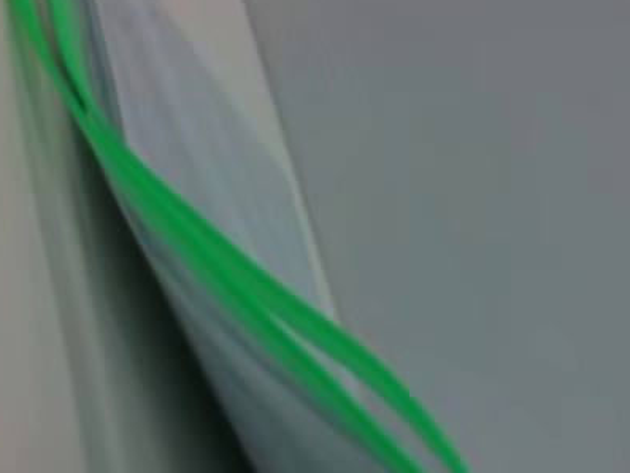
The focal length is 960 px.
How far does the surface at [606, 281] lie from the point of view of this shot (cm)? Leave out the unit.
44.8
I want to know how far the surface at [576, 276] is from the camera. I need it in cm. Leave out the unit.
45.2
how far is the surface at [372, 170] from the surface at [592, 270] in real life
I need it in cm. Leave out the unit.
11.9
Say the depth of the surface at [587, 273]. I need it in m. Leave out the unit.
0.451
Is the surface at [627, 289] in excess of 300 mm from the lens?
Yep
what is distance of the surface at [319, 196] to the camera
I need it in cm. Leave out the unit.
49.4
